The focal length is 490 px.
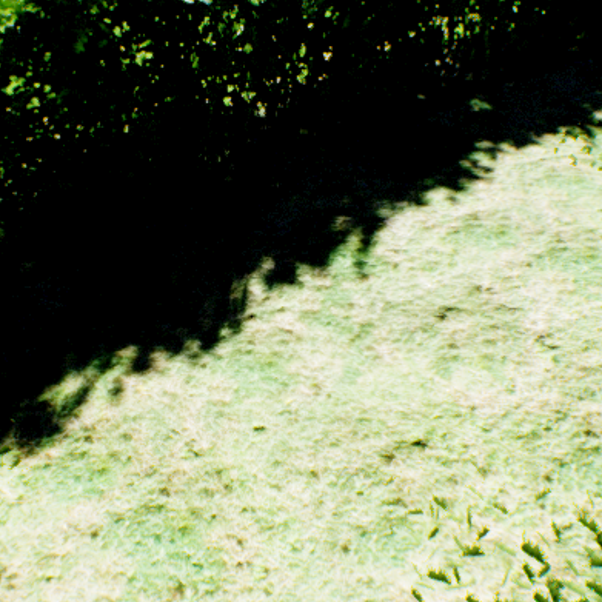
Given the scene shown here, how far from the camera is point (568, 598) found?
2.86m

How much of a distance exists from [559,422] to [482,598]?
4.37ft

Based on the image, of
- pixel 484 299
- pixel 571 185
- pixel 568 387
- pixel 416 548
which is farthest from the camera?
pixel 571 185

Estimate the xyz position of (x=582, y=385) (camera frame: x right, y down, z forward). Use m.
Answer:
(1.91, 0.57, 3.82)

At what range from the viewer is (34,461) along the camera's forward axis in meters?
3.23

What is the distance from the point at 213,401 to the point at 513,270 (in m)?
2.84

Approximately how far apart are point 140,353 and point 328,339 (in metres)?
1.55

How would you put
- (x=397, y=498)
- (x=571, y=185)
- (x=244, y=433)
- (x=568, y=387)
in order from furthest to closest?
(x=571, y=185) > (x=568, y=387) > (x=244, y=433) > (x=397, y=498)

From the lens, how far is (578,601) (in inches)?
110

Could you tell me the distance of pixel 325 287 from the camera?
458 cm

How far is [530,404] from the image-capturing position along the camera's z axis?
374 cm

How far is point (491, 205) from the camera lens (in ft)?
17.3

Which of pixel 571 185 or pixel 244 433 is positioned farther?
pixel 571 185

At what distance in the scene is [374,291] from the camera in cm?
452

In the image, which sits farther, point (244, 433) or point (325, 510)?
point (244, 433)

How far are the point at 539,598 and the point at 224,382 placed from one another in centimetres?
219

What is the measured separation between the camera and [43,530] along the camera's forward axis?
282 centimetres

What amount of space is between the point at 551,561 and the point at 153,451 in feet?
7.81

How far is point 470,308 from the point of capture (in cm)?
435

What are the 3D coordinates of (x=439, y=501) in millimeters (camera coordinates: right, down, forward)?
(798, 1193, 3218)

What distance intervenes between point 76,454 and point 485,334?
320 cm

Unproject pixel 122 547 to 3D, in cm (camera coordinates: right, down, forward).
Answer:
(-104, 141, 280)

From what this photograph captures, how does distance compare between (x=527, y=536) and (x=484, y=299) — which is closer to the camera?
(x=527, y=536)
